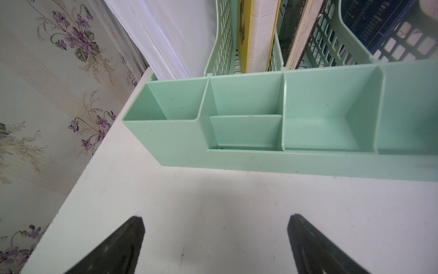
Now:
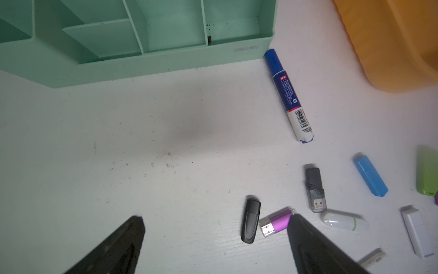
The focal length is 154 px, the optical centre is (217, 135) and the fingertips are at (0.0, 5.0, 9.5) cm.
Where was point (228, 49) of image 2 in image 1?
[406, 163]
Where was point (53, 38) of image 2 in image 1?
[204, 122]
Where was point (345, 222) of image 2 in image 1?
out of view
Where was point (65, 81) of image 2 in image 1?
[179, 162]
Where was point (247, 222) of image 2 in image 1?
out of view
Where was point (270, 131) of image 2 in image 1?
out of view
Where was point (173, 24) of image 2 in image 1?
[311, 126]
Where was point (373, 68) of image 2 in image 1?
out of view
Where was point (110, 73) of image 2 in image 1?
[228, 163]
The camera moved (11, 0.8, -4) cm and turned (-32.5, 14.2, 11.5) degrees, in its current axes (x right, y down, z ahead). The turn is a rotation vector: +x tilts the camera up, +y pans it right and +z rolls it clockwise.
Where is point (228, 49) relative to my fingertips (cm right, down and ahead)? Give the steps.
Same point in image 1: (406, 163)
Lens distortion: small
Without the rotation = (406, 163) rotated by (32.5, -14.2, -11.5) degrees = (340, 44)
Disparity in x = 340 - 228 = 112 px
Pixels from centre = 340 - 217 = 123 px
Depth = (focal length × move right - pixels from centre × move ahead) / disparity = (154 × 11 - 123 × (-4)) / 112 = (1694 - (-492)) / 112 = 2186 / 112 = 19.5 cm
Right of the camera ≈ 1.4 cm
Down from the camera ≈ -10.2 cm
From the fingertips = (right, down, depth) - fingertips = (1.4, -10.2, 19.5) - (0.0, 5.0, 9.5) = (1.4, -15.2, 10.0) cm
Between the fingers? no
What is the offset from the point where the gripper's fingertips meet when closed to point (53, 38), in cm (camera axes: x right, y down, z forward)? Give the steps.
Same point in image 1: (204, 122)
Lens distortion: small
Without the rotation = (204, 122) rotated by (32.5, -14.2, -11.5) degrees = (140, 22)
Disparity in x = 140 - 53 = 87 px
Pixels from centre = 140 - 217 = -77 px
Depth = (focal length × move right - pixels from centre × move ahead) / disparity = (154 × 11 - (-77) × (-4)) / 87 = (1694 - 308) / 87 = 1386 / 87 = 15.9 cm
Right of the camera ≈ -17.0 cm
Down from the camera ≈ -9.4 cm
From the fingertips = (right, down, depth) - fingertips = (-17.0, -9.4, 15.9) - (0.0, 5.0, 9.5) = (-17.0, -14.4, 6.4) cm
Between the fingers? no
